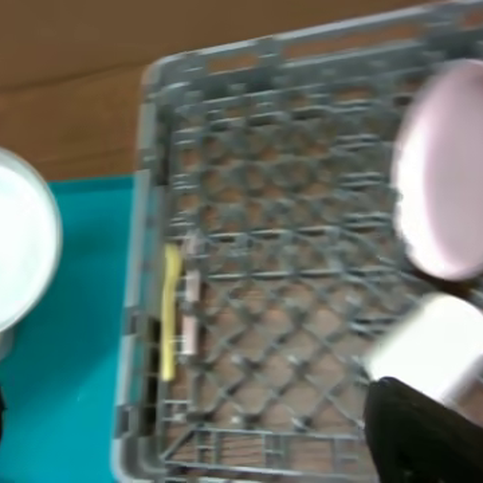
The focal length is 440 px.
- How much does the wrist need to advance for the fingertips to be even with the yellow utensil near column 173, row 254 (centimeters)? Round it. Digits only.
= 39
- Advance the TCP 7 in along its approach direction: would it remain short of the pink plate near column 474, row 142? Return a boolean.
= True
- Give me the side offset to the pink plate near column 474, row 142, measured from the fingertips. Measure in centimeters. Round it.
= right 25
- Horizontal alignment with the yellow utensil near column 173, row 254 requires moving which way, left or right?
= left
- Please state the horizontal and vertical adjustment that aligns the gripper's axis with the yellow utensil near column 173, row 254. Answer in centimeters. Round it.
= left 1, down 16
